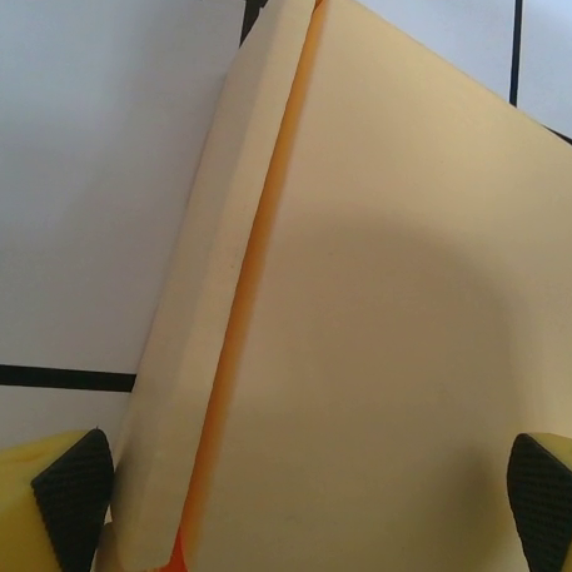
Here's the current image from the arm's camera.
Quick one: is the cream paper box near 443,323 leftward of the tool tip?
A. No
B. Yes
A
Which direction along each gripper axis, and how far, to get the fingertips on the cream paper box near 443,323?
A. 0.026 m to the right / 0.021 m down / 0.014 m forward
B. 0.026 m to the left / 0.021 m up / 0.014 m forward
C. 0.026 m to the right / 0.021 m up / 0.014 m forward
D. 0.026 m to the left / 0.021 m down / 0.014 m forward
C
